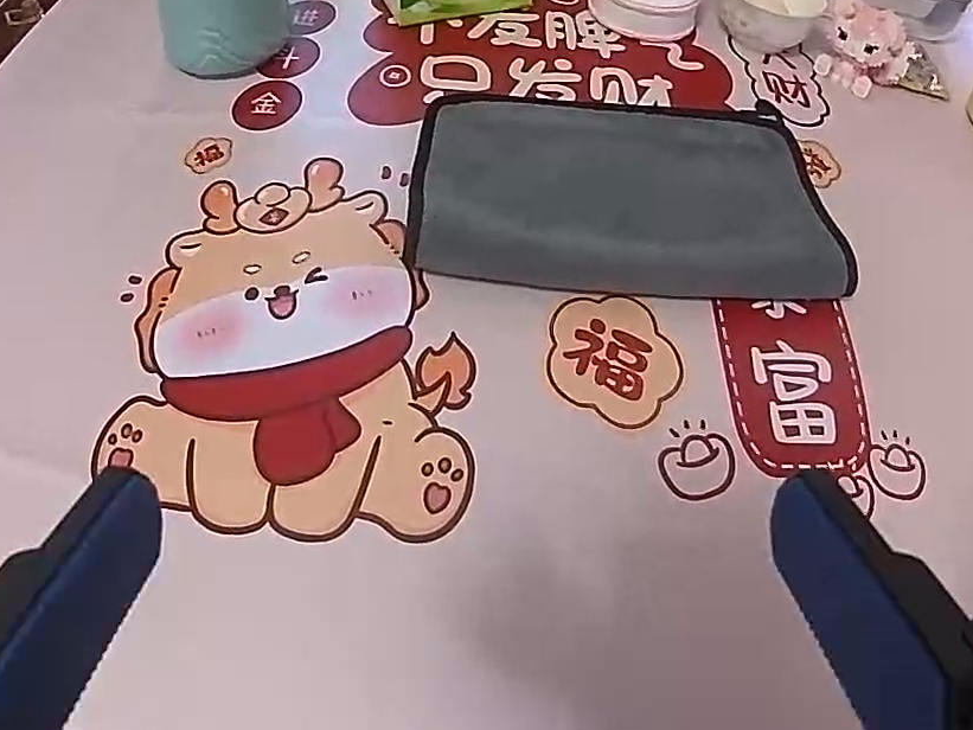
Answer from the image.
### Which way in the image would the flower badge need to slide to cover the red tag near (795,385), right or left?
Right.

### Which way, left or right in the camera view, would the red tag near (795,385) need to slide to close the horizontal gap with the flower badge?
Left.

